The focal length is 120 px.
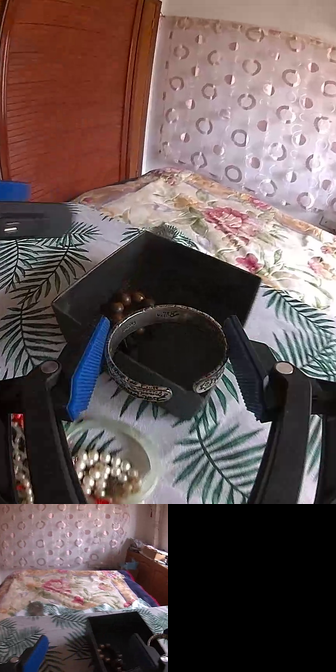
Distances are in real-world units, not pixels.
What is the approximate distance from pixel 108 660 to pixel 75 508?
6.632ft

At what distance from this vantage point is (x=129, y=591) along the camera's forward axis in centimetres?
105.6

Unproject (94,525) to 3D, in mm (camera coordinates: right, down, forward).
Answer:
(161, -1076, 1776)

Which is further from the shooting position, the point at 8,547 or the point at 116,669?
the point at 8,547

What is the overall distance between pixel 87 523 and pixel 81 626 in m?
1.889

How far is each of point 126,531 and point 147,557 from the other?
67.5 centimetres

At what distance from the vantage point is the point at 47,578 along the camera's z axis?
1.171m

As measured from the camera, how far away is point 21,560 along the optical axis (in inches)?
70.08

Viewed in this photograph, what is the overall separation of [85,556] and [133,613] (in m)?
1.891

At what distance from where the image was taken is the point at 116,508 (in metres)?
1.647

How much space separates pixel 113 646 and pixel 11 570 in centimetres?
215.0

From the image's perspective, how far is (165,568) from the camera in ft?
4.153

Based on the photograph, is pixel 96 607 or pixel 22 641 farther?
pixel 96 607

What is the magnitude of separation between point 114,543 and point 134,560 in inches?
19.08

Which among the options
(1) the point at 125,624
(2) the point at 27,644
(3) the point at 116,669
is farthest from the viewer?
(1) the point at 125,624

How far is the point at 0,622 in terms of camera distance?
258 millimetres

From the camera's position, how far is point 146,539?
74.90 inches

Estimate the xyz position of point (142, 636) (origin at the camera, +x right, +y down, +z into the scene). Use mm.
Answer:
(133, 106, 221)

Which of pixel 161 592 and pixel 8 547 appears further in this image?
pixel 8 547

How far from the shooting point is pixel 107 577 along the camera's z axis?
4.227 feet

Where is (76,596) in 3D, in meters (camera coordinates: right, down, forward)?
(-0.059, 0.067, 0.906)

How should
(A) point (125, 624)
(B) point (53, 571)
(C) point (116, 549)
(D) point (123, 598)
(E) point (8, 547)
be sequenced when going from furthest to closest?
1. (C) point (116, 549)
2. (E) point (8, 547)
3. (B) point (53, 571)
4. (D) point (123, 598)
5. (A) point (125, 624)
